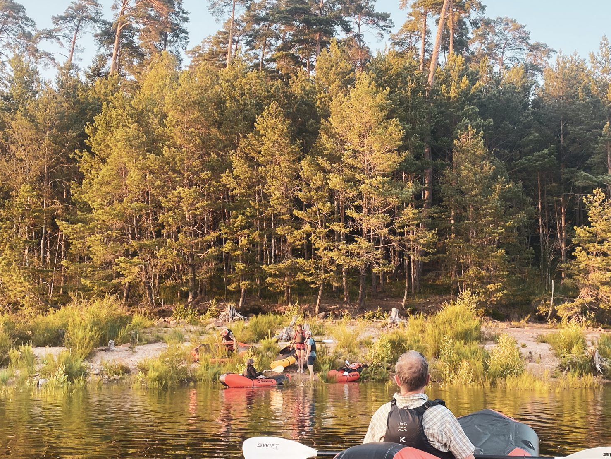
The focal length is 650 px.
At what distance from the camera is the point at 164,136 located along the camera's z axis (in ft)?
102

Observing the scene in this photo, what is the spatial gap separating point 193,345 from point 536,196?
79.9 ft

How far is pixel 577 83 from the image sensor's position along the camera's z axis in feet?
118

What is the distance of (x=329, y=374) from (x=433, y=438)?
11.8 meters

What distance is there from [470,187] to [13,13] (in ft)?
119

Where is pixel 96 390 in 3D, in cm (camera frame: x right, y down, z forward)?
(-472, 366, 1519)

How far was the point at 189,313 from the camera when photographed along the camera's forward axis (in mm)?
27162

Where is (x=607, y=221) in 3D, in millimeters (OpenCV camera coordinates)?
(12452, -328, 26079)

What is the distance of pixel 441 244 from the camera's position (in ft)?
101

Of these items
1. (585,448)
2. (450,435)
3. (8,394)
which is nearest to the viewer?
(450,435)

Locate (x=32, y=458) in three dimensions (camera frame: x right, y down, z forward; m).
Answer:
(-3.06, 2.59, 7.60)

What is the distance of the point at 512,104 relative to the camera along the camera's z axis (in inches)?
1408

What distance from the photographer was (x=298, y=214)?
28286 mm

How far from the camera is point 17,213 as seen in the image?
31.5 m

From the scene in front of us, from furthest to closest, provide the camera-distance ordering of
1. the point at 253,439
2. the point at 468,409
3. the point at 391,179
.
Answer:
the point at 391,179 > the point at 468,409 > the point at 253,439

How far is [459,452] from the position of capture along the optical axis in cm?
491

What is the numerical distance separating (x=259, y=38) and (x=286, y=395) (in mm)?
31994

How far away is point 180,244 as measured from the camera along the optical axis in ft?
94.4

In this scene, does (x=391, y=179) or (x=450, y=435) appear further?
(x=391, y=179)

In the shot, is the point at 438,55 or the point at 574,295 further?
the point at 438,55

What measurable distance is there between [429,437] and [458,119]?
2945 cm

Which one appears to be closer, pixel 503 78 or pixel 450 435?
pixel 450 435

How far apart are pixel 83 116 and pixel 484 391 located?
91.0 feet
